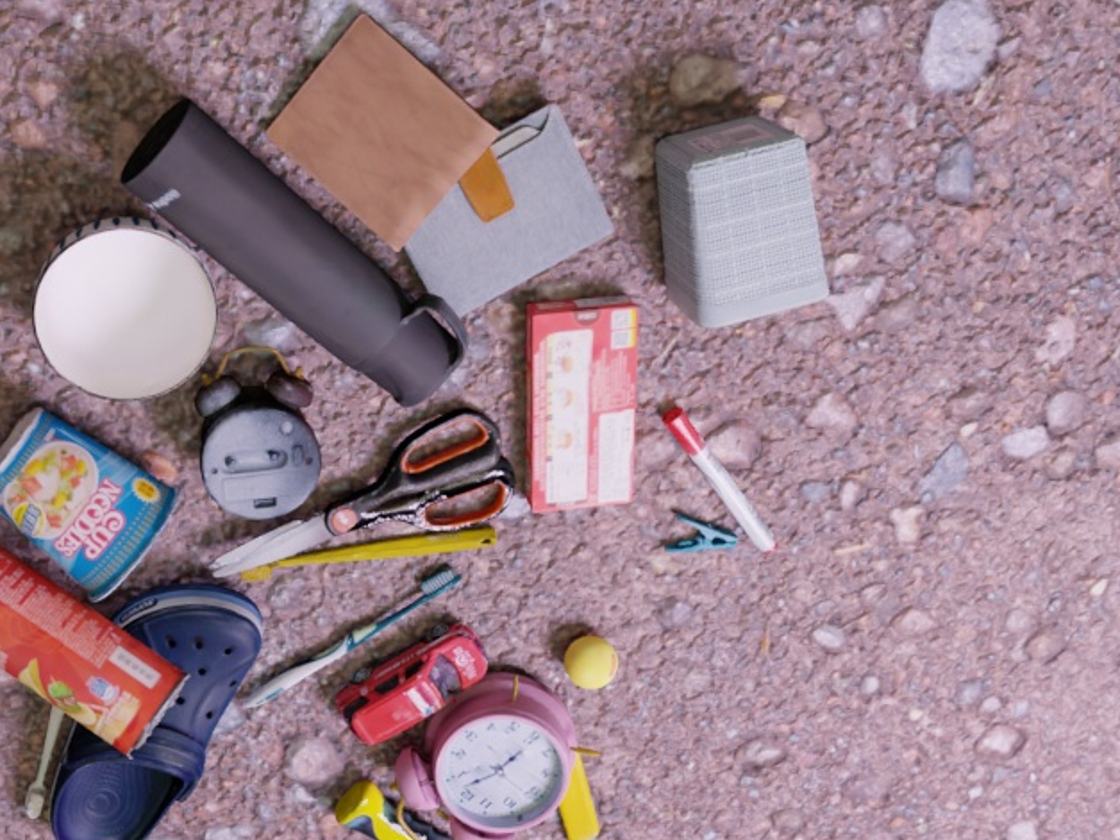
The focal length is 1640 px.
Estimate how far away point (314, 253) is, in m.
1.013
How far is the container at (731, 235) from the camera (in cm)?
107.6
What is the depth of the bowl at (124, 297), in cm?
104.9
